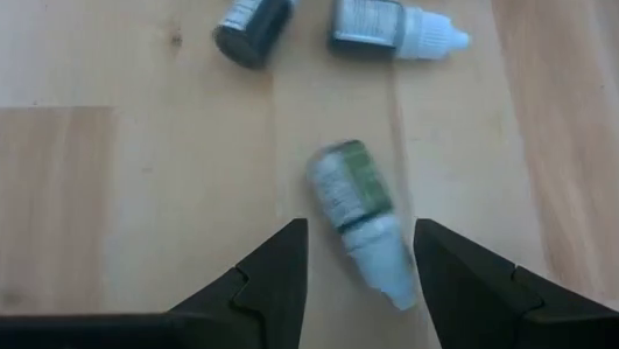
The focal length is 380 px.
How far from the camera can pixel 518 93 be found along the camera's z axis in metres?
0.136

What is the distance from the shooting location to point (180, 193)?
0.396ft

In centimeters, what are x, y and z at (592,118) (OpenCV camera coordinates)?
(10.6, -2.1, 13.5)

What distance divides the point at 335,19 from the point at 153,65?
0.210 feet

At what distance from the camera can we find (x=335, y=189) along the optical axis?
0.354ft

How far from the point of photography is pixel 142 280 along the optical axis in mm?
113

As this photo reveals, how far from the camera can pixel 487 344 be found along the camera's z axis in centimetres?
6.7

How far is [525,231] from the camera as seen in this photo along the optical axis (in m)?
0.122

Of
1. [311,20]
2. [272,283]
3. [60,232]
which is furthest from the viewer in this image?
[311,20]

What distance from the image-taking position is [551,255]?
0.121m

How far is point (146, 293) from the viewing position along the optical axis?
0.112m

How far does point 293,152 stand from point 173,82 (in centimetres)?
4.8

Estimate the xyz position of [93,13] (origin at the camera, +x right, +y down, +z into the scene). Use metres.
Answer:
(-0.076, -0.057, 0.136)

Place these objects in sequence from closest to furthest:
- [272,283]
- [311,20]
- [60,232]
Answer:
[272,283] → [60,232] → [311,20]

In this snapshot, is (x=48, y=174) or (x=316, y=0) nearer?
(x=48, y=174)

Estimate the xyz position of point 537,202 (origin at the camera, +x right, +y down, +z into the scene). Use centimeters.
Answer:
(7.8, 1.0, 12.5)

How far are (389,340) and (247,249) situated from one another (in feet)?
0.165

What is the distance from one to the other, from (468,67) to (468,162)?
0.038 meters

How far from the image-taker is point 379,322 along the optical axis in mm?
113

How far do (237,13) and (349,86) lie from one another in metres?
0.044

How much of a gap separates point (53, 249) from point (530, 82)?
170mm

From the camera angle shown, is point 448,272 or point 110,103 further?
point 110,103
